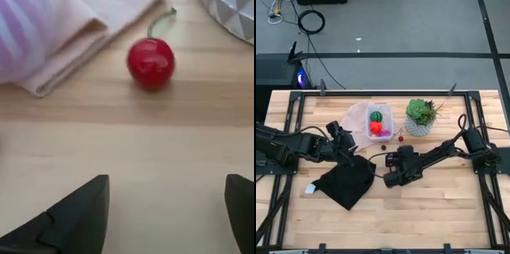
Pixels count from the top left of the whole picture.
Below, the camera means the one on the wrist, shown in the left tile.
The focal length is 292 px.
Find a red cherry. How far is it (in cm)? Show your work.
Location: (152, 63)
Endpoints: (130, 49), (171, 49)
Size in the image = 171 - 130 = 41 px
Actual size ≈ 1.9 cm
Distance = focal length · actual size / size in the image = 292 · 1.9 / 41 = 13.5 cm
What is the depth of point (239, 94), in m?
0.137
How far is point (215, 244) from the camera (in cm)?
10.5
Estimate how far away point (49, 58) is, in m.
0.147
